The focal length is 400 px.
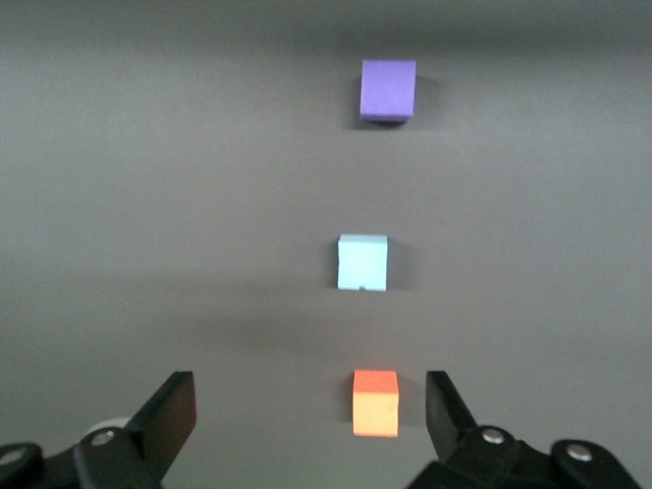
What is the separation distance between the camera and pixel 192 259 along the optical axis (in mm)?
576

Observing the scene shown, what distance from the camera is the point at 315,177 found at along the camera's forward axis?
53.8 centimetres

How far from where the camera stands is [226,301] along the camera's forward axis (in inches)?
22.95

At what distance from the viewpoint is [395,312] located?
0.561 metres

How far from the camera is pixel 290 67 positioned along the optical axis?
51.5 cm

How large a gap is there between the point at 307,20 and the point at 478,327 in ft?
1.549

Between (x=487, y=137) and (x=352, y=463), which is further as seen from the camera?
(x=352, y=463)

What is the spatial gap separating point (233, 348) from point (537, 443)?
472mm

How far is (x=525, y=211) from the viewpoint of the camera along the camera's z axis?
51.9 cm

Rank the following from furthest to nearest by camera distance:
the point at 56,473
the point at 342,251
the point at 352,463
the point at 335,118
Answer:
the point at 352,463 > the point at 335,118 > the point at 342,251 > the point at 56,473

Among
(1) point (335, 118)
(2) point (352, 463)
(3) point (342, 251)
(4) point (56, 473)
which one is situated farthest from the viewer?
(2) point (352, 463)

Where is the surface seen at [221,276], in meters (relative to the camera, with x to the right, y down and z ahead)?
(-0.157, 0.045, 0.577)

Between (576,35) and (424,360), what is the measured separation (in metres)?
0.463

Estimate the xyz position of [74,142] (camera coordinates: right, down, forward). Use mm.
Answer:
(-365, -150, 562)

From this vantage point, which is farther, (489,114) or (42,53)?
(42,53)

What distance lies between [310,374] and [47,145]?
1.674ft

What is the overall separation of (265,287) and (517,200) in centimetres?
36.6

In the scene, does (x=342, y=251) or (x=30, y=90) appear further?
(x=30, y=90)

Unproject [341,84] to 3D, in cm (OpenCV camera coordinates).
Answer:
(1.7, -21.1, 51.3)

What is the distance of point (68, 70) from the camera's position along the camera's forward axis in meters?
0.544

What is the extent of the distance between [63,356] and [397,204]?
57.7 cm

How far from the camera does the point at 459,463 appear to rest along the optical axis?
9.6cm

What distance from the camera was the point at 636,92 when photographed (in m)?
0.481
